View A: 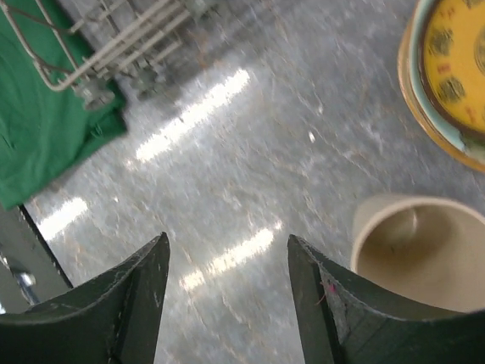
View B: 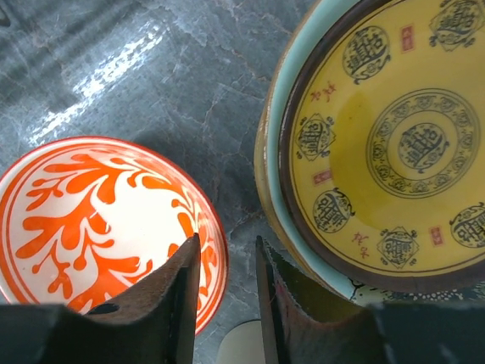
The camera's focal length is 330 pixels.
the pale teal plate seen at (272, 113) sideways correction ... Right by 0.8 inches.
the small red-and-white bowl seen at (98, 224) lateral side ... Left.
